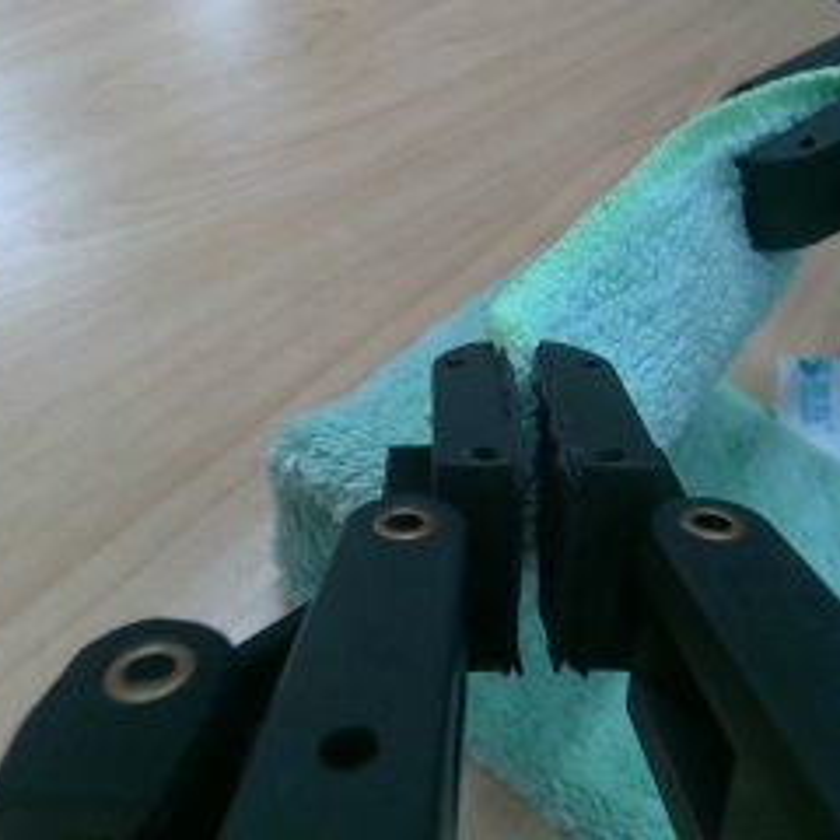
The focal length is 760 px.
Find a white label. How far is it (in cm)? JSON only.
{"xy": [817, 390], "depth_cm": 20.6}
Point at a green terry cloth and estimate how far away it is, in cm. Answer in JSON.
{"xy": [652, 288], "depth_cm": 12.6}
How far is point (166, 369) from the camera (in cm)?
20.9
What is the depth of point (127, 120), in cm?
27.8
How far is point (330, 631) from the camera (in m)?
0.061
